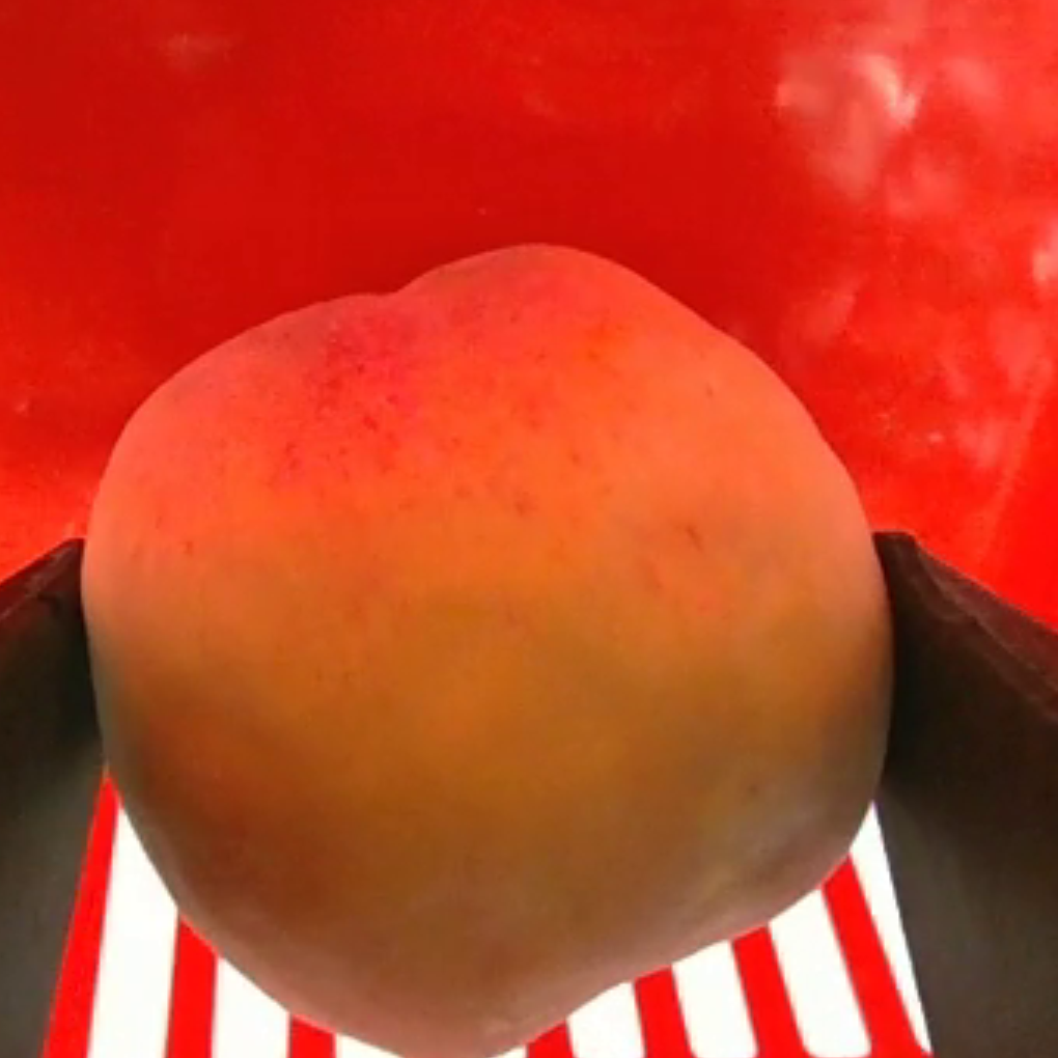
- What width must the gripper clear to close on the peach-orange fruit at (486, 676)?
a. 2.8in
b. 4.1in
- a.
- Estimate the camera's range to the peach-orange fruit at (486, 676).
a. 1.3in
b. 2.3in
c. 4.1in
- c.
